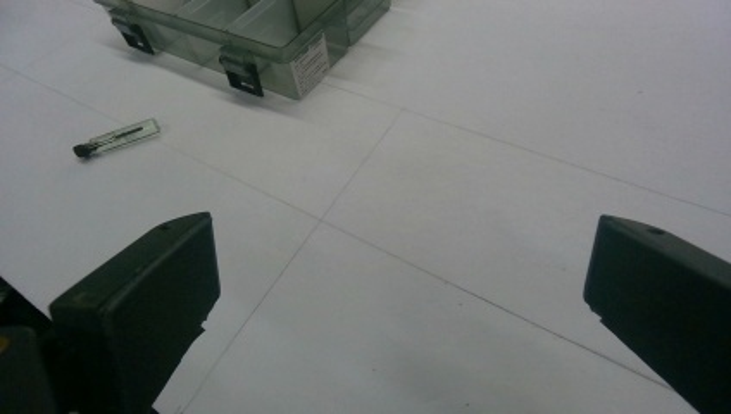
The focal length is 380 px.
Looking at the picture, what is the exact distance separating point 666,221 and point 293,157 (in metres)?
0.20

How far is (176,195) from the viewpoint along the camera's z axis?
0.22 meters

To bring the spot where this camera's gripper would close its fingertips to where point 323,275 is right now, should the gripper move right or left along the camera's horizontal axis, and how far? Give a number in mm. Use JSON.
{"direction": "left", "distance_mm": 29}

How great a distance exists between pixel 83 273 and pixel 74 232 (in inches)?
1.20

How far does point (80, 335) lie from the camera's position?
55 millimetres

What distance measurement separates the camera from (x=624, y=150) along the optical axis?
0.679 ft

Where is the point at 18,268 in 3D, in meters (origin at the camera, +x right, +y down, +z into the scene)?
(-0.187, 0.033, 0.201)

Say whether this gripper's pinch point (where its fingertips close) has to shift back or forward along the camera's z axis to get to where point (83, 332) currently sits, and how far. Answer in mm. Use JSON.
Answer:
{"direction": "back", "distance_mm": 57}

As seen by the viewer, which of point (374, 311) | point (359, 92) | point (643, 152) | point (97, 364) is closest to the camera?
point (97, 364)

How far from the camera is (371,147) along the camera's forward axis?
0.736ft

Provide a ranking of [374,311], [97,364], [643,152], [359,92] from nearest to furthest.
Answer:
[97,364] → [374,311] → [643,152] → [359,92]

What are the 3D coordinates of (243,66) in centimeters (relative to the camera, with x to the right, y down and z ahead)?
(-7.5, -8.7, 23.3)

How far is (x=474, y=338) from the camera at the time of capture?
0.16 m

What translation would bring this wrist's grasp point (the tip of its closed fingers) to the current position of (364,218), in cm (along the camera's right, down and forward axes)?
(-0.9, 0.0, 8.6)

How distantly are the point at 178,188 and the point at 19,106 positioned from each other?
0.565 ft

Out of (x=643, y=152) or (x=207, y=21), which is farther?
(x=207, y=21)

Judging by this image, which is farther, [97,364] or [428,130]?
[428,130]

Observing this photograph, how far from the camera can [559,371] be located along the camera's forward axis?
15.1 centimetres

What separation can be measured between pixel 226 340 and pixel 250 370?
0.02 meters

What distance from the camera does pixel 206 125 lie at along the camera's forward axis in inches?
9.81

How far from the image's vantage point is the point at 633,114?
22.1 centimetres

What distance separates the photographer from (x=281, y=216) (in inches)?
8.02

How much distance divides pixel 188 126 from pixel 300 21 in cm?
11.4

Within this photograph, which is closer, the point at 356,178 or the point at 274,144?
the point at 356,178

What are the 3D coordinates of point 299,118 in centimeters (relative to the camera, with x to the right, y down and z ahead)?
(-4.3, -5.7, 24.4)

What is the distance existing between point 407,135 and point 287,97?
0.09 meters

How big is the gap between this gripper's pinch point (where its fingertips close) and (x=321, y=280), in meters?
0.08
